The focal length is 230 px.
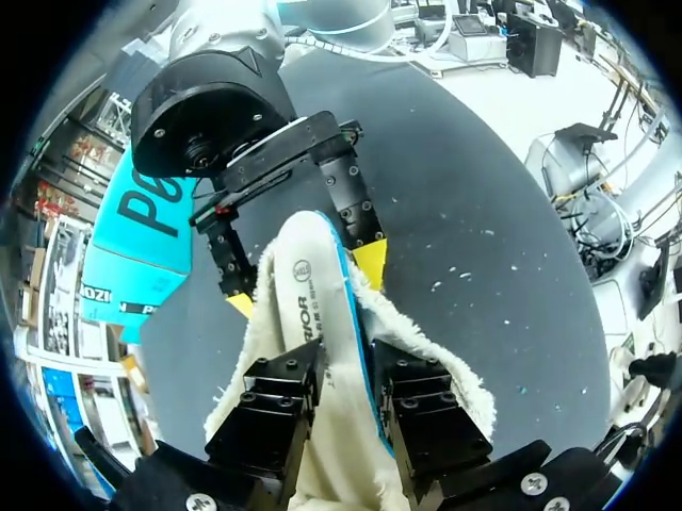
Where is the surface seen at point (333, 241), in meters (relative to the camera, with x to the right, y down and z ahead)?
(-0.008, -0.012, 0.123)

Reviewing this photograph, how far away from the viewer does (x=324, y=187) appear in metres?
0.197

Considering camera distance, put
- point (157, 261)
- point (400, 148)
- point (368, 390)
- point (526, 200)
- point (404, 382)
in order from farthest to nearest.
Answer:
point (157, 261), point (400, 148), point (526, 200), point (368, 390), point (404, 382)

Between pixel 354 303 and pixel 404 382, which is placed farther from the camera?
pixel 354 303

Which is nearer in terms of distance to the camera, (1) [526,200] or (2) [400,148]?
(1) [526,200]

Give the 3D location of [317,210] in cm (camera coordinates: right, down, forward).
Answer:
(-2.7, -4.5, 19.3)

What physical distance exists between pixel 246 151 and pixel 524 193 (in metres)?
0.205

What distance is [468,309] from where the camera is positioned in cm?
13.4

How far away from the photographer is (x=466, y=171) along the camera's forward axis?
15.8cm

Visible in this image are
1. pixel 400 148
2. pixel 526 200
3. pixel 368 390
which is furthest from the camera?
pixel 400 148

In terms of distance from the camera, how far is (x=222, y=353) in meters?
0.195

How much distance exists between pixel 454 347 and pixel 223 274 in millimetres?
167

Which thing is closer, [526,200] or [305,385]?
[305,385]

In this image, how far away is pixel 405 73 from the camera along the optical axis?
21.4 centimetres

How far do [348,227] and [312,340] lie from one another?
0.063m

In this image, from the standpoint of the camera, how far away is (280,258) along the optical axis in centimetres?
13.8

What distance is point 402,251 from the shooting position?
0.160 m

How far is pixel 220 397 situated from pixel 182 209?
27.2cm

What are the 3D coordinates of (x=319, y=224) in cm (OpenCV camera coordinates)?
(-1.6, -2.2, 12.8)

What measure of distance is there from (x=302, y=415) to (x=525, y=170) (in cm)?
23.0

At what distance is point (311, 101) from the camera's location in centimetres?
24.9

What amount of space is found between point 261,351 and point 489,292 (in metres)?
0.152

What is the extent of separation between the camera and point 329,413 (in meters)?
0.102
